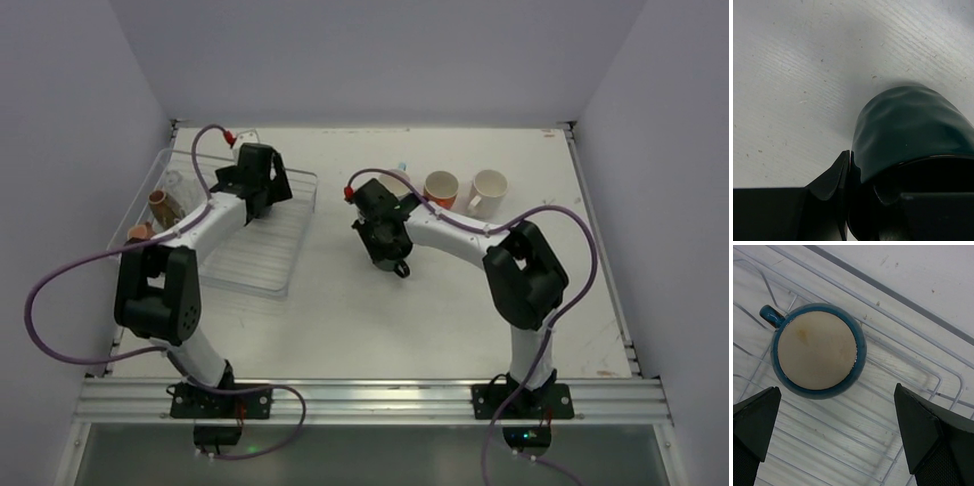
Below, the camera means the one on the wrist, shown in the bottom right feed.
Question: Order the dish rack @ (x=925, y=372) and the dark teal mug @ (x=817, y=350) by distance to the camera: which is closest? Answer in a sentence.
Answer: That would be the dark teal mug.

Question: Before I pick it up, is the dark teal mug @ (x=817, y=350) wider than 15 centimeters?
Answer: No

